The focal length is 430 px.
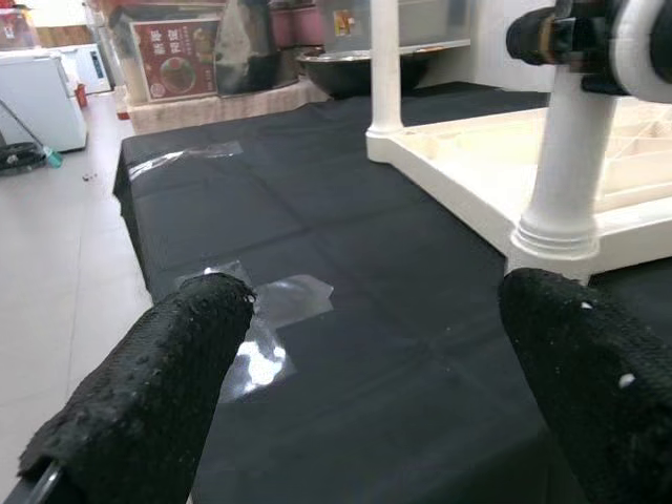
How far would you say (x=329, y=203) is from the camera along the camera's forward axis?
48.9cm

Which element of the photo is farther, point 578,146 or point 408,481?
point 578,146

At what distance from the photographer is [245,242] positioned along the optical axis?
1.384ft

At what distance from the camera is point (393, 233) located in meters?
0.413

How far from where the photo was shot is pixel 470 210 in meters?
0.399

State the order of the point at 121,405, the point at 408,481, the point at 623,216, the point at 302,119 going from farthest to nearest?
the point at 302,119
the point at 623,216
the point at 408,481
the point at 121,405

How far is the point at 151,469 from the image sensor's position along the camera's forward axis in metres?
0.061

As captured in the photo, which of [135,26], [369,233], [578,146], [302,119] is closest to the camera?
[578,146]

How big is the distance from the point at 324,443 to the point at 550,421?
15.7 cm

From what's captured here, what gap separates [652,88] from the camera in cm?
19.7

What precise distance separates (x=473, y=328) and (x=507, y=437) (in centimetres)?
8.4

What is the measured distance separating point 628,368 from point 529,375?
1.22 inches

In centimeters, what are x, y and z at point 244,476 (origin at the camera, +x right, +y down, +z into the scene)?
(-4.6, 10.9, 20.6)

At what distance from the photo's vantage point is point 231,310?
0.091 m

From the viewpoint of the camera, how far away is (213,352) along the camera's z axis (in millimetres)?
80

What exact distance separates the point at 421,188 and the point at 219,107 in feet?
3.040

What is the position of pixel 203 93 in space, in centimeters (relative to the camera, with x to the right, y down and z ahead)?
(-39.2, -45.4, 123.6)

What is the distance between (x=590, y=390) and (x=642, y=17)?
0.633 ft

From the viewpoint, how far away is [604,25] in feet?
0.663

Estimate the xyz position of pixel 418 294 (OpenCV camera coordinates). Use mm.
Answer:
(60, 33, 324)

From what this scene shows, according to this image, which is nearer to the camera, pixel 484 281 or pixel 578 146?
pixel 578 146

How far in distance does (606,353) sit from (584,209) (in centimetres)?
23.7

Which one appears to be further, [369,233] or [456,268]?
[369,233]
